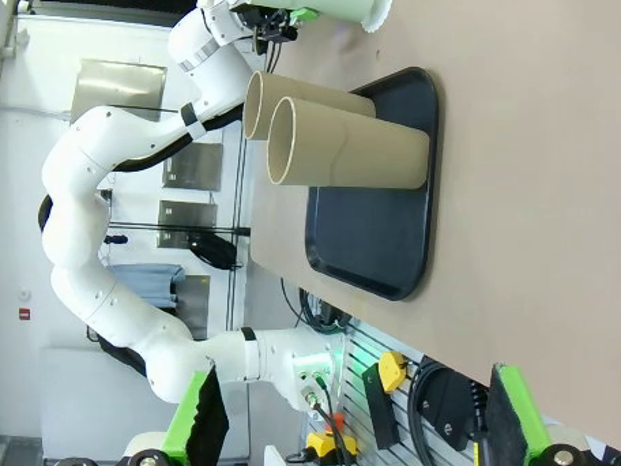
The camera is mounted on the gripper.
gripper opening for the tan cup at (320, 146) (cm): 7.2
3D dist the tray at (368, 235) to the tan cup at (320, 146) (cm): 21.1
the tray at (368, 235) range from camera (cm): 63.3
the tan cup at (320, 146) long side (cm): 16.7
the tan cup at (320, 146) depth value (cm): 44.4
